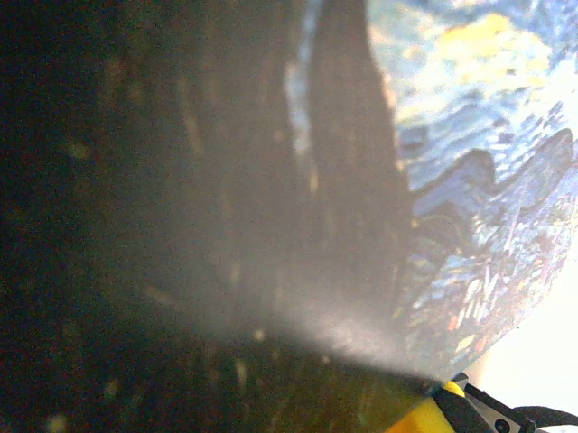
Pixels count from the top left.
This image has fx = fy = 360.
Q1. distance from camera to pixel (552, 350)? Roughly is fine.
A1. Looks like 575 millimetres.

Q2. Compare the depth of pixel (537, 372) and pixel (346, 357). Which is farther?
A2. Pixel (537, 372) is more distant.

